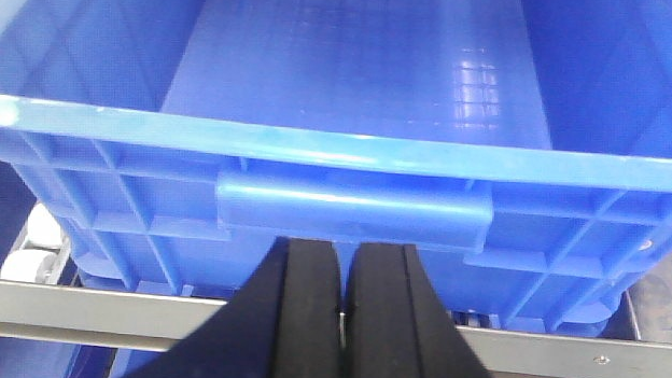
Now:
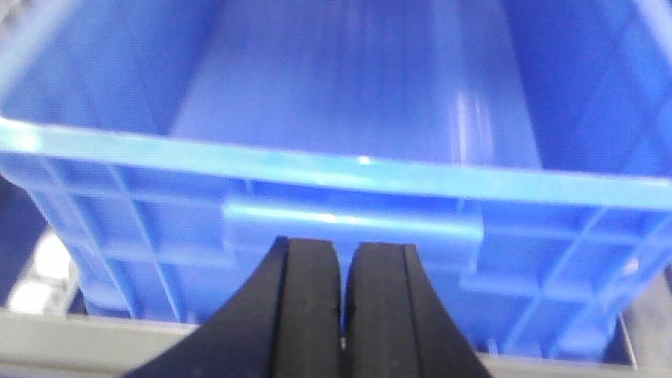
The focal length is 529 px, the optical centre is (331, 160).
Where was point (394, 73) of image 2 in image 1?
[398, 36]
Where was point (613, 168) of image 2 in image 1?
[626, 141]
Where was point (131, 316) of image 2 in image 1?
[126, 286]
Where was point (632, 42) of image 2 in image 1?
[654, 8]
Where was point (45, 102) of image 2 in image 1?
[27, 68]
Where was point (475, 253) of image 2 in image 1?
[483, 234]
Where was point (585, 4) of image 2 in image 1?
out of view
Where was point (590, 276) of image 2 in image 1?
[601, 253]
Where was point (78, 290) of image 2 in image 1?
[70, 260]
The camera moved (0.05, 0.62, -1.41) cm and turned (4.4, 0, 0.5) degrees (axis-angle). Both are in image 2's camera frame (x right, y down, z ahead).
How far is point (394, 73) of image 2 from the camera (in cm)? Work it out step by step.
In image 1: (398, 36)
Lens distortion: small
With the camera's turn undone = (398, 36) rotated by (-4.4, 0, -0.5) degrees = (396, 78)
Shift in y = 78 − 73 = 5 px, too small to triangulate
Depth ≈ 51.4 cm
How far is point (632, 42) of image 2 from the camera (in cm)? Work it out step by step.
In image 1: (654, 8)
Lens distortion: small
With the camera's turn undone = (654, 8) rotated by (-4.4, 0, -0.5) degrees = (647, 48)
Shift in x = 647 − 632 = 15 px
Pixels from centre = 647 − 331 = 316 px
Depth = (focal length × move right − pixels from centre × move ahead) / shift = (529 × 0.05 − 316 × (-1.41)) / 15 = (26.45 − (-445.56)) / 15 = 472.01 / 15 = 31.5 cm
